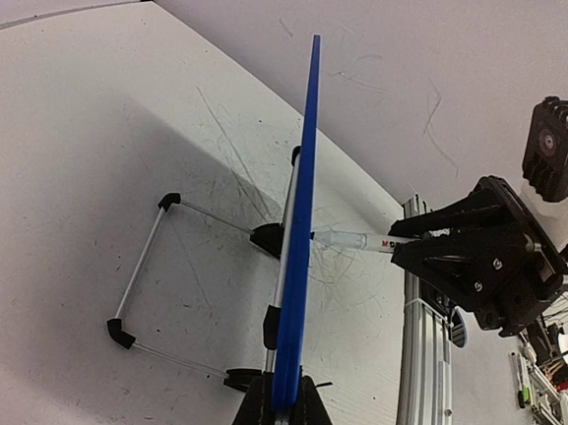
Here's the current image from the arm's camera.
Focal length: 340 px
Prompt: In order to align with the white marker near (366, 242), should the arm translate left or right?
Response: right

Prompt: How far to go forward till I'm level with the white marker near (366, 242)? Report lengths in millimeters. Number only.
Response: 93

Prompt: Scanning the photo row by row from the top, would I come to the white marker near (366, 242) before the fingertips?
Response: yes

